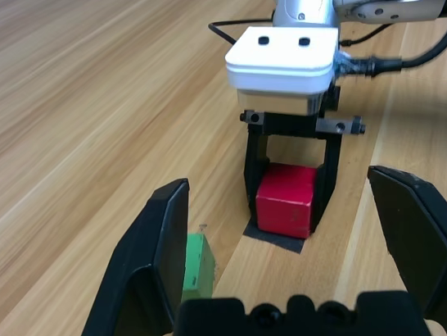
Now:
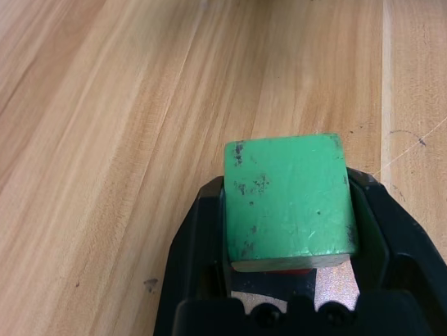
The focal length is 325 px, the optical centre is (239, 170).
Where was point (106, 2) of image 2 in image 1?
[209, 83]
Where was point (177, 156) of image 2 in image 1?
[234, 164]
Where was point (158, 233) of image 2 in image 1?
[214, 202]
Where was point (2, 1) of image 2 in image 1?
[153, 80]
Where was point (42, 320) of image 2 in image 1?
hidden
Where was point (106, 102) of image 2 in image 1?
[198, 132]
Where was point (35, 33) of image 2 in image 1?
[167, 96]
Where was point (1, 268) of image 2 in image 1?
[124, 207]
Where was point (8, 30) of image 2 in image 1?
[153, 94]
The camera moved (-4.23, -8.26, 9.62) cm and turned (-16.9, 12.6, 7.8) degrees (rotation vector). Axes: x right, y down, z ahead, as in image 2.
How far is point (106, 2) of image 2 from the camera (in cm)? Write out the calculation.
Match in image 1: (209, 83)
Lens distortion: small
Without the rotation = (209, 83) rotated by (16.9, -12.6, -7.8) degrees = (103, -29)
Parallax in y = -29 - 2 = -31 px
Pixels from centre = -29 - 170 = -199 px
Depth = (focal length * move down - pixels from centre * move ahead) / parallax = (325 * (-8.26) - (-199) * 9.62) / (-31) = (-2684.5 - (-1914.38)) / (-31) = -770.12 / (-31) = 24.8 cm
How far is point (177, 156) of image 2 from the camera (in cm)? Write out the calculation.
Match in image 1: (234, 164)
Lens distortion: small
Without the rotation = (234, 164) rotated by (16.9, -12.6, -7.8) degrees = (151, 69)
Parallax in y = 69 - 156 = -87 px
Pixels from centre = 69 - 170 = -101 px
Depth = (focal length * move down - pixels from centre * move ahead) / parallax = (325 * (-8.26) - (-101) * 9.62) / (-87) = (-2684.5 - (-971.62)) / (-87) = -1712.88 / (-87) = 19.7 cm
